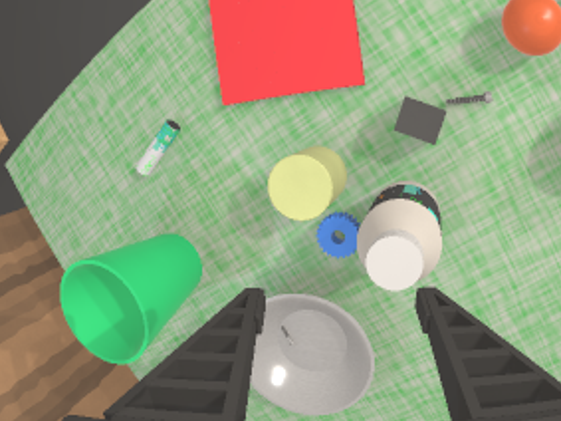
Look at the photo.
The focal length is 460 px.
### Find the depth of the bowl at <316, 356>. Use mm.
Around 376 mm.

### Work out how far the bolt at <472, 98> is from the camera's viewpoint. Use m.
0.288 m or so.

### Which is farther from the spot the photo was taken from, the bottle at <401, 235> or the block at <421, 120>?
The block, by depth.

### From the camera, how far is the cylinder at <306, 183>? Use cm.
Roughly 29.2 cm from the viewpoint.

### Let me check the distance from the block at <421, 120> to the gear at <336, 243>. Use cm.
Looks like 11.2 cm.

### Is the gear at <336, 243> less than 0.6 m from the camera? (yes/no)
yes

